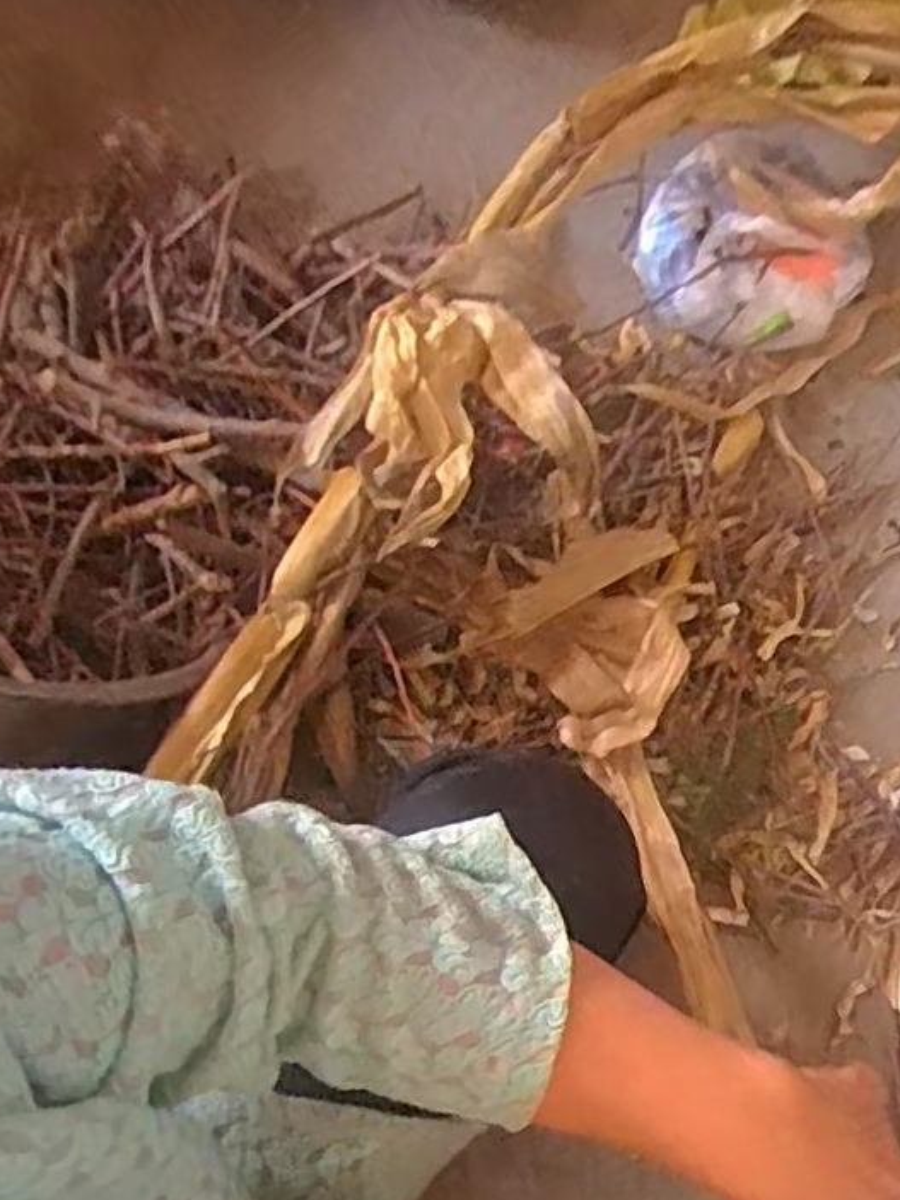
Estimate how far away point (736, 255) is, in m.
0.838
